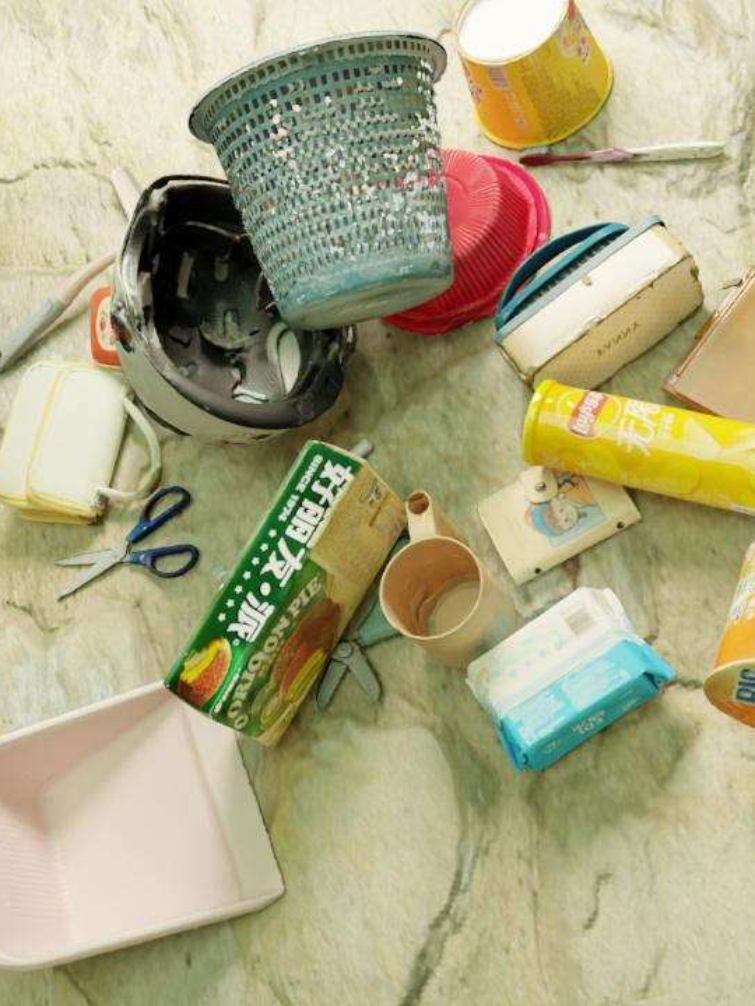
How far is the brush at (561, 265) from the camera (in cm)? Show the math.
Edges: (496, 340), (626, 224)
Real size across the view ≈ 15.2 cm
Size in the image = √((626 - 496)² + (340 - 224)²) = 174 px
Focal length ≈ 1280 px
Distance from the camera = focal length × real size / size in the image = 1280 × 15.2 / 174 = 111.8 cm
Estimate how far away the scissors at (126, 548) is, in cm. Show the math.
Edges: (62, 592), (195, 565)
Real size across the view ≈ 13.2 cm
Size in the image = √((195 - 62)² + (592 - 565)²) = 136 px
Distance from the camera = focal length × real size / size in the image = 1280 × 13.2 / 136 = 124.2 cm
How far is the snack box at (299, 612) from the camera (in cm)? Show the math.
Edges: (367, 461), (214, 720)
Real size across the view ≈ 25.0 cm
Size in the image = √((367 - 214)² + (720 - 461)²) = 301 px
Distance from the camera = focal length × real size / size in the image = 1280 × 25.0 / 301 = 106.3 cm
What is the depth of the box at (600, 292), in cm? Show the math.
Edges: (507, 362), (676, 238)
Real size across the view ≈ 17.4 cm
Size in the image = √((676 - 507)² + (362 - 238)²) = 210 px
Distance from the camera = focal length × real size / size in the image = 1280 × 17.4 / 210 = 106.1 cm
